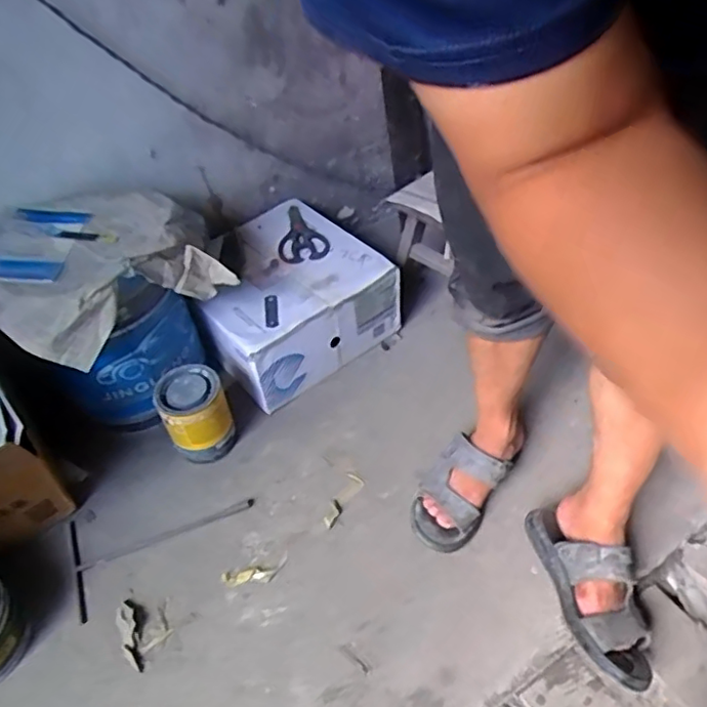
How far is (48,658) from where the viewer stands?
2.900 ft

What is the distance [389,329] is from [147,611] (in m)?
0.660

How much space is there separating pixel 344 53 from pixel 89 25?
484 mm

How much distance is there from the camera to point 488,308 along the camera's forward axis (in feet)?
2.338

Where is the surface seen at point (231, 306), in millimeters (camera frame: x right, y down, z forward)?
(-222, -85, 1135)

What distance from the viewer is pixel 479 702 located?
0.804 metres

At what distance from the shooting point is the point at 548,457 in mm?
1027

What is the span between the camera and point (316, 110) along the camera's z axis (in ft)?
3.959

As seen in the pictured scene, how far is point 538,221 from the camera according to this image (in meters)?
0.274

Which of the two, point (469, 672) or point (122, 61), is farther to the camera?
point (122, 61)

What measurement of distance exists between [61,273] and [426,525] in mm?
651

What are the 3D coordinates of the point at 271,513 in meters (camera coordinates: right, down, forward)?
(-0.133, 0.259, 1.013)

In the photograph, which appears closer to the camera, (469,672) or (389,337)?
(469,672)

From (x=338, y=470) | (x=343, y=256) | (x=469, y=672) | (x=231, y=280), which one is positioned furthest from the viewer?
(x=343, y=256)

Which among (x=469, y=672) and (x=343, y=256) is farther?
(x=343, y=256)

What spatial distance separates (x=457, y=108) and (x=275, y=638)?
0.809 metres

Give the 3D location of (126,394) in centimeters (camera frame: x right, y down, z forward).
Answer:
(-38.3, 7.0, 105.6)

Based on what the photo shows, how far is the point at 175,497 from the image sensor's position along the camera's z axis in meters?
1.053

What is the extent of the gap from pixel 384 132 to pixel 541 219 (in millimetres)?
1259

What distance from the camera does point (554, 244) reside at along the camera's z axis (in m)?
0.268

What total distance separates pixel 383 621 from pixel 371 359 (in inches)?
19.82

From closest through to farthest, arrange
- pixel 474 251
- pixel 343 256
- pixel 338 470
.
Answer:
pixel 474 251 < pixel 338 470 < pixel 343 256

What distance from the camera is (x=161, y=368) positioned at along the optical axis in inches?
42.40
